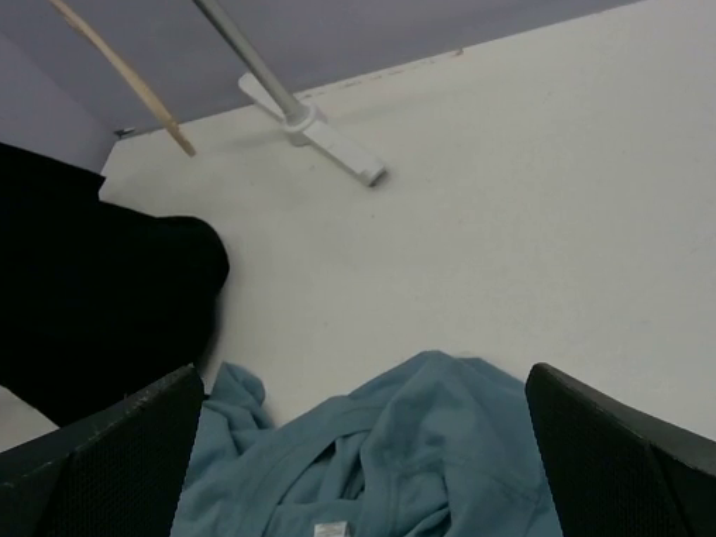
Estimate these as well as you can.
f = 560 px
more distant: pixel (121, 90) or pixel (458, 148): Pixel (121, 90).
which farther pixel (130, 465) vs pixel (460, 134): Pixel (460, 134).
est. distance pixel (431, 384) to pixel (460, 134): 33.7 centimeters.
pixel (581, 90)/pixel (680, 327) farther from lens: Pixel (581, 90).
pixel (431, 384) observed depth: 42.5 centimeters.
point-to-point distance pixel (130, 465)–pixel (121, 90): 100.1 centimeters.
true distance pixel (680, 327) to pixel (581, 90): 29.4 centimeters.
